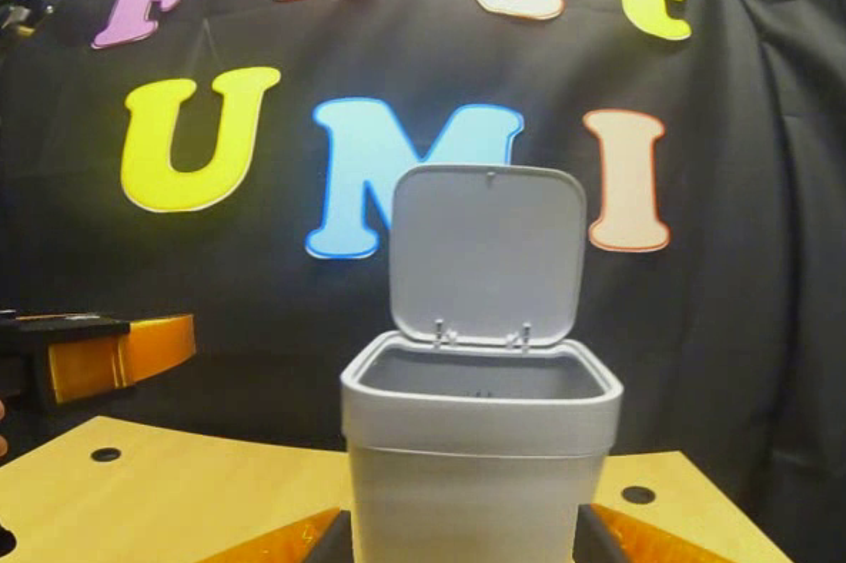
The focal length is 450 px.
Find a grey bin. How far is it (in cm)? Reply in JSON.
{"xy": [492, 228], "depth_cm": 44.1}
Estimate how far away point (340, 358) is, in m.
0.718
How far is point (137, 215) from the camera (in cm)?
61.3
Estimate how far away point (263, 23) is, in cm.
60.0
